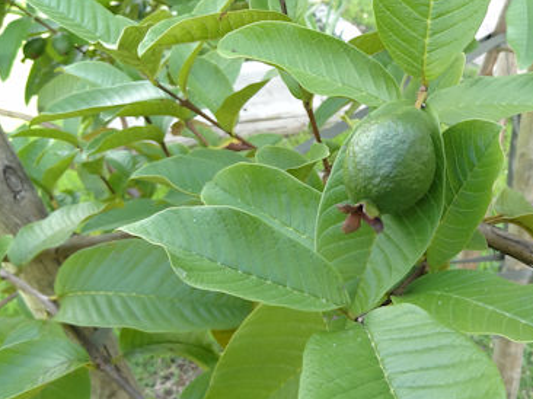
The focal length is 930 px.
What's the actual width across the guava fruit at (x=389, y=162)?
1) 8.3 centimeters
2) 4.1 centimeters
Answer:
2)
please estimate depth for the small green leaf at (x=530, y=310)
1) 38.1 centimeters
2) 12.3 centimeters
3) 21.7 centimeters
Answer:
1)
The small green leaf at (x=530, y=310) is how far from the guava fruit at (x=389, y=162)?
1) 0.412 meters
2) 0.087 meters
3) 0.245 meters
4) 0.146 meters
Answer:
2)
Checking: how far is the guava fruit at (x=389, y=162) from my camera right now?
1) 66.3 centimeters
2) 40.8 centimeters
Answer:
2)
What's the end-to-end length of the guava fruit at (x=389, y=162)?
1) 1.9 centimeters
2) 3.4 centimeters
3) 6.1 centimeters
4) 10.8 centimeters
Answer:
3)
